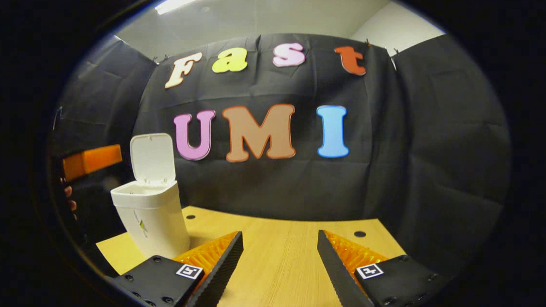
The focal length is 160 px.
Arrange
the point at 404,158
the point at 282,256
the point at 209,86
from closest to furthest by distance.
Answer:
the point at 282,256 < the point at 404,158 < the point at 209,86

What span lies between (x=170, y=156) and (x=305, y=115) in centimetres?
63.1

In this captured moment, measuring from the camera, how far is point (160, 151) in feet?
1.505

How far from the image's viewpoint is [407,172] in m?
0.653

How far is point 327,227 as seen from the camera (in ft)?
2.043

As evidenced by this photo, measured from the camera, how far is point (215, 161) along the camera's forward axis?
0.850 m

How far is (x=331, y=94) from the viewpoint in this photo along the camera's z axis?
744mm

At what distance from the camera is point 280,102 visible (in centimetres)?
78.7

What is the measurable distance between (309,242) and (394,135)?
74.1 cm

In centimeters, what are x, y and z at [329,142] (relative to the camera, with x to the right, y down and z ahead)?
(27.4, -6.9, 74.5)

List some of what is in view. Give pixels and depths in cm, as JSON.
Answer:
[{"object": "white desktop bin", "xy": [152, 218], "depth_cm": 29.3}, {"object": "wooden table", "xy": [281, 256], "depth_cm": 41.9}]

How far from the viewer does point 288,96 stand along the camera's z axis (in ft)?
2.557

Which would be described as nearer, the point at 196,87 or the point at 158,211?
the point at 158,211

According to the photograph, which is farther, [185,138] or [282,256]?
[185,138]

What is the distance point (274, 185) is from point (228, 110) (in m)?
0.522

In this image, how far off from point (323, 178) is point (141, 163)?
2.625 ft

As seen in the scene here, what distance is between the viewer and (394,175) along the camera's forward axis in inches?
26.50

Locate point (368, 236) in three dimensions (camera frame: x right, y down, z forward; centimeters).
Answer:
(40.2, 37.3, 49.1)
